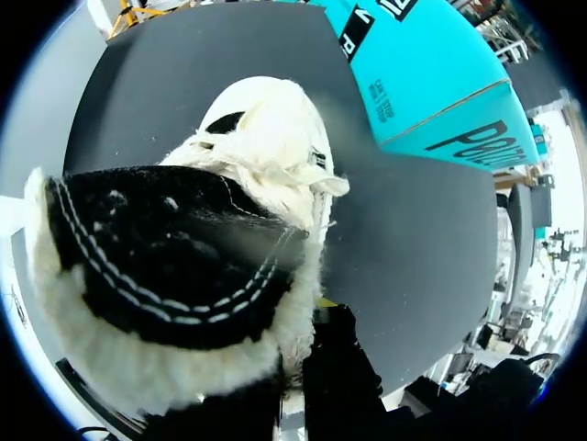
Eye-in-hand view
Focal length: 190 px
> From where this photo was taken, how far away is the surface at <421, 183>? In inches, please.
Roughly 7.8 in.
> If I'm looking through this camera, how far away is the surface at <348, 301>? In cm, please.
Depth: 17.0 cm.
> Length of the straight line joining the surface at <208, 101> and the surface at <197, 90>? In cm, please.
2.2 cm
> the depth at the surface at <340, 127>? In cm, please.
Roughly 17.5 cm from the viewpoint.
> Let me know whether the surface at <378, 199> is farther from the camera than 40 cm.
no
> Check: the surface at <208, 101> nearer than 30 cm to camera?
yes
